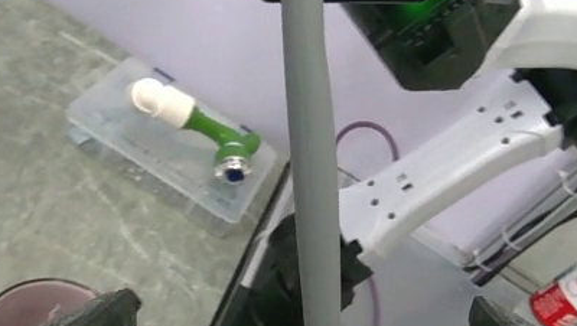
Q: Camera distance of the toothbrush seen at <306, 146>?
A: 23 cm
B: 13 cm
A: B
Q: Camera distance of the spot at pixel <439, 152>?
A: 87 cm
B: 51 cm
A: B
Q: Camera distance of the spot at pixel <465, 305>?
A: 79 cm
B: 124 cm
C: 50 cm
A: A
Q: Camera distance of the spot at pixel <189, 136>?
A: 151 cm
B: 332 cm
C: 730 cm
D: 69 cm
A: D
